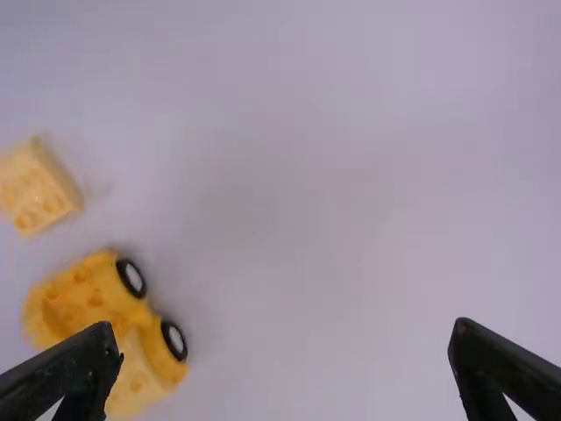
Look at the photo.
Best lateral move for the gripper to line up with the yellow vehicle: left.
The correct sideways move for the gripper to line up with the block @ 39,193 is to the left.
